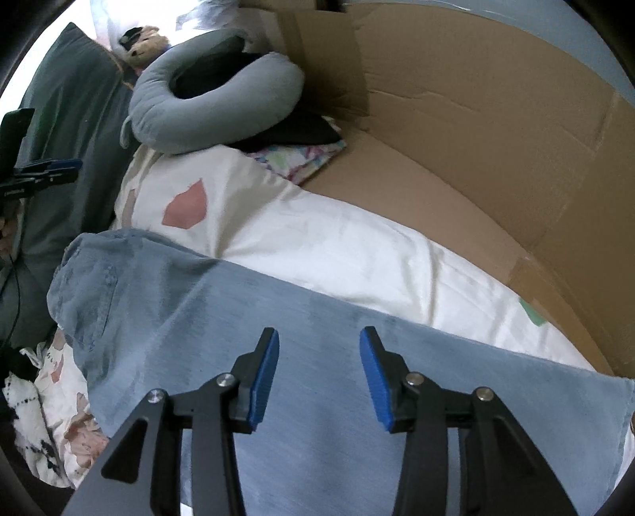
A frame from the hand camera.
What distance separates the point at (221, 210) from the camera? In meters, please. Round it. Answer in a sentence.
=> From where the picture was taken, the point at (221, 210) is about 0.27 m away.
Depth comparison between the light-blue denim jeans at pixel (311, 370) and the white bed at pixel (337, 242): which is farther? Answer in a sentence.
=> Of the light-blue denim jeans at pixel (311, 370) and the white bed at pixel (337, 242), the one farther from the camera is the white bed.
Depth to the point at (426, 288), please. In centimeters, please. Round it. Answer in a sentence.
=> The point at (426, 288) appears at a camera distance of 21 cm.
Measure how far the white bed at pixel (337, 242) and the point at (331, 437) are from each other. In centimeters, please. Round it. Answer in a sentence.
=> Measured point to point, the white bed at pixel (337, 242) and the point at (331, 437) are 18 cm apart.
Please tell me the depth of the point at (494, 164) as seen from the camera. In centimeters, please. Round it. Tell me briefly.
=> The depth of the point at (494, 164) is 20 cm.
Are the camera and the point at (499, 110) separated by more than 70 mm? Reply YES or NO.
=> YES
